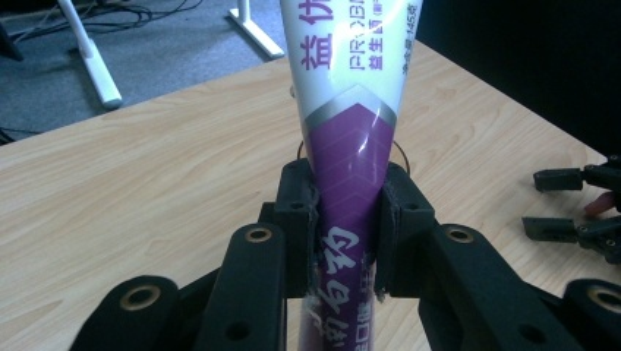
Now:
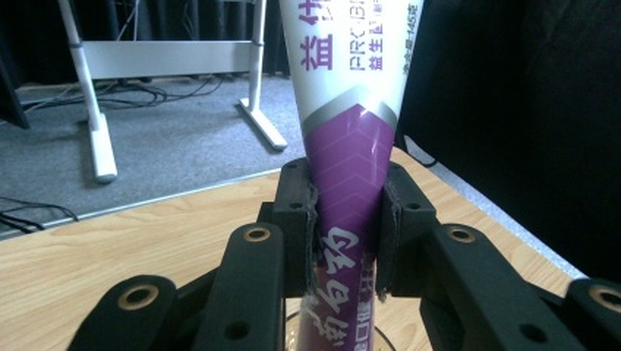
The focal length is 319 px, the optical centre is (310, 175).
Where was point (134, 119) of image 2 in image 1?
[123, 42]
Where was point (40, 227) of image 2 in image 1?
hidden
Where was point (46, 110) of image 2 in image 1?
[31, 41]
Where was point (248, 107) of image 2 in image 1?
[238, 18]
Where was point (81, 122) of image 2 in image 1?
[71, 50]
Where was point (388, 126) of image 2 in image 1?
on the gripper
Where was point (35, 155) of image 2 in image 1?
[37, 88]
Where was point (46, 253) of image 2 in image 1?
[102, 132]
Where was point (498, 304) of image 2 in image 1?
on the gripper
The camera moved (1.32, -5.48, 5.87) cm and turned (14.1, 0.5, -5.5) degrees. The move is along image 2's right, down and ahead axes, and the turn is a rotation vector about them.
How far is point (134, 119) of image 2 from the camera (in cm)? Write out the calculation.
Match in image 1: (123, 42)
Lens distortion: small
With the camera's turn undone = (123, 42) rotated by (-14.1, -0.5, 5.5) degrees = (142, 111)
Shift in x = 142 - 134 = 8 px, too small to triangulate
Estimated depth ≈ 155.7 cm
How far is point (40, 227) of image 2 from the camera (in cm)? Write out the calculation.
Match in image 1: hidden, so can't triangulate
Estimated depth ≈ 99.3 cm
